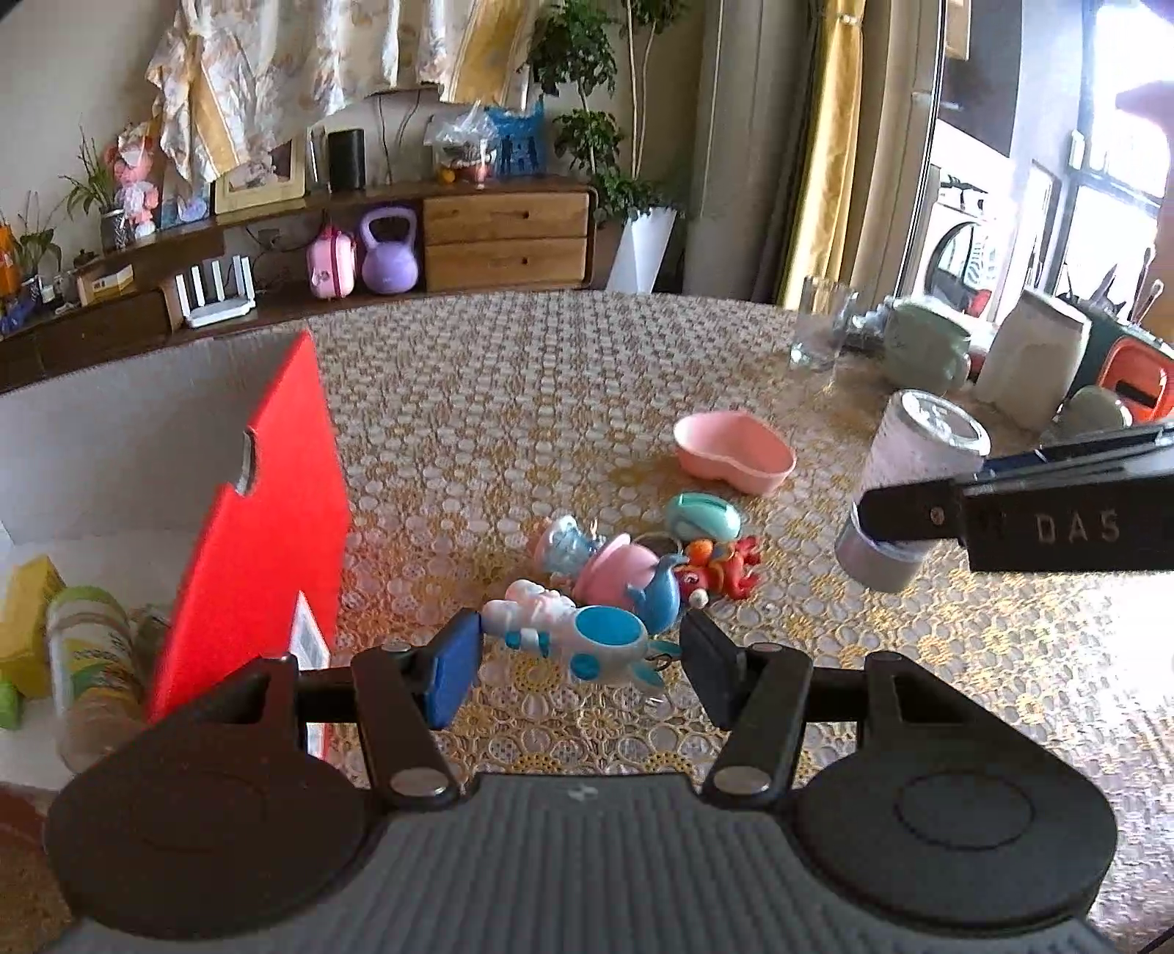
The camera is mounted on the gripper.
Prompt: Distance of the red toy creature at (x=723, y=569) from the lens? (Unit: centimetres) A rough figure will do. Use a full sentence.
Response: From the viewpoint of this photo, the red toy creature at (x=723, y=569) is 25 centimetres away.

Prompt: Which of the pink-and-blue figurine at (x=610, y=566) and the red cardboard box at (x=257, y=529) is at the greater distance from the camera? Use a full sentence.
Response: As for the pink-and-blue figurine at (x=610, y=566) and the red cardboard box at (x=257, y=529), the farther away is the pink-and-blue figurine.

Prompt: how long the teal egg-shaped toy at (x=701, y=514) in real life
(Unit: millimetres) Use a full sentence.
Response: Along its longest axis, the teal egg-shaped toy at (x=701, y=514) measures 40 millimetres.

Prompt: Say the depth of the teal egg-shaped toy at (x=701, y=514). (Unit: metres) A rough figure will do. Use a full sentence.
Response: Looking through the camera, the teal egg-shaped toy at (x=701, y=514) is about 0.26 metres away.

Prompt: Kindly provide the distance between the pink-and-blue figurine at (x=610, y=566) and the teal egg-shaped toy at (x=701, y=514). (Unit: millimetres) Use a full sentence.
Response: Going straight from the pink-and-blue figurine at (x=610, y=566) to the teal egg-shaped toy at (x=701, y=514) covers 65 millimetres.

